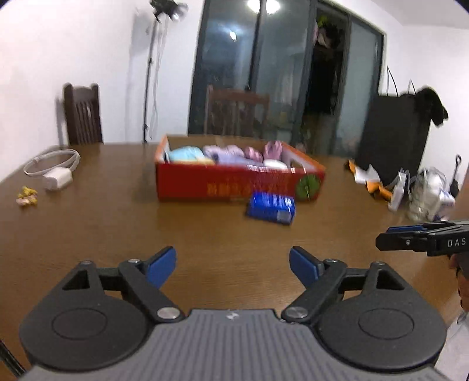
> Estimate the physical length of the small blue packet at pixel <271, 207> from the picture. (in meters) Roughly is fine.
approximately 0.08 m
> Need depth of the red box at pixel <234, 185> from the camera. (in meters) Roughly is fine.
approximately 0.38 m
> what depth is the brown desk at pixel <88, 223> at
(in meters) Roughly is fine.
approximately 0.27 m
